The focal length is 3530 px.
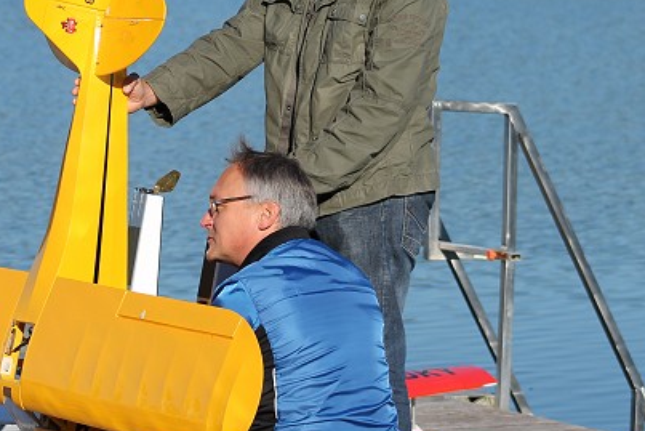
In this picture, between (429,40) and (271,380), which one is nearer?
(271,380)

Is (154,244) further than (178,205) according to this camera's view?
No

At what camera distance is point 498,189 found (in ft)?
91.8

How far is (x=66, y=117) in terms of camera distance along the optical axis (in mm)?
36166

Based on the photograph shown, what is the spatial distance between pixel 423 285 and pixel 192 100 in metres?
12.3

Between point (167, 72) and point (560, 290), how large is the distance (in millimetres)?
12490

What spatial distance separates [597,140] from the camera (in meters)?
34.2

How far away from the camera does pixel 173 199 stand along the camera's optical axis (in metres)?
26.5

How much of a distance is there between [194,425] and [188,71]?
6.19 feet

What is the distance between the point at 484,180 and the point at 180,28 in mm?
24726

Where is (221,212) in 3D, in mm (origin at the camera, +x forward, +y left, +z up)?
(6717, 192, 6)

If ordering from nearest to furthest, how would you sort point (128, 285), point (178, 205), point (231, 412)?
point (231, 412)
point (128, 285)
point (178, 205)

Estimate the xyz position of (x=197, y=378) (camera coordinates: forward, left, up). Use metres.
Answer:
(6.13, 0.22, -0.28)

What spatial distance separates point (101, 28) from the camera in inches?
282

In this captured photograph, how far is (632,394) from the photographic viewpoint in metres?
12.1

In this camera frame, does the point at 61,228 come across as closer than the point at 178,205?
Yes

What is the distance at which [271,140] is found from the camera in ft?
25.7

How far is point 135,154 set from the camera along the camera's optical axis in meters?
32.1

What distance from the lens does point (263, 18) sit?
26.0ft

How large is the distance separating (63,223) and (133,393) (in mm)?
809

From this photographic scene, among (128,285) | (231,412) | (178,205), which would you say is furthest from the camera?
(178,205)

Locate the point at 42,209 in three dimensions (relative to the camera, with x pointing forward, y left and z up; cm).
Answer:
(2616, 208, 5)

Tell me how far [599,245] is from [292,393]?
17114 mm
